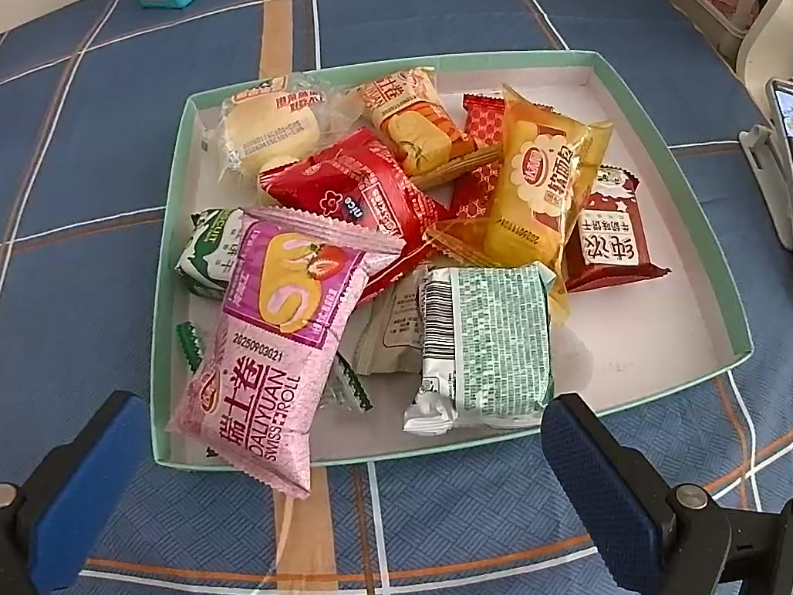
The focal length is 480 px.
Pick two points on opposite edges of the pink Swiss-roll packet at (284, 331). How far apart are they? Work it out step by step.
Real size ≈ 10.4 cm
Edge pixels: (236, 468), (326, 217)
Size in the image = √((326 − 236)² + (468 − 217)²) = 267 px
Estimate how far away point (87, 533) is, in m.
0.069
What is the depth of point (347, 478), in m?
0.195
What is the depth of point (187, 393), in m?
0.173
